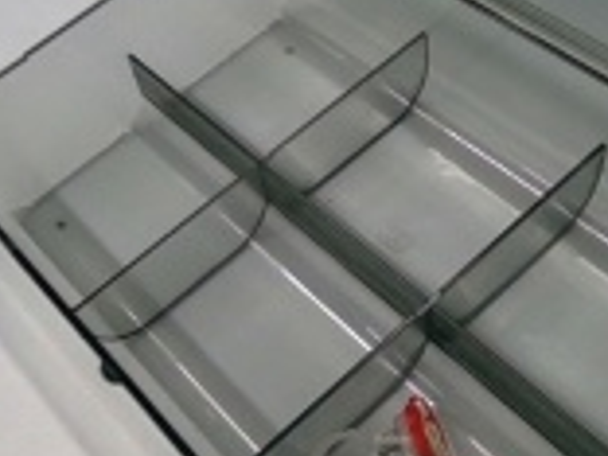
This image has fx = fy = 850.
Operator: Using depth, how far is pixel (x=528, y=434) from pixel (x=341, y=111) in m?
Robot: I'd say 0.094 meters.
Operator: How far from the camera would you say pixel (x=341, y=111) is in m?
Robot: The camera is 0.225 meters from pixel (x=341, y=111).
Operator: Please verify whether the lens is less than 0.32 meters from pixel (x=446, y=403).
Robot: Yes.
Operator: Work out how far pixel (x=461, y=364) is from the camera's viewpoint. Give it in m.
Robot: Looks like 0.195 meters.
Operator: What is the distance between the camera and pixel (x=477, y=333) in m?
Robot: I'd estimate 0.206 meters.
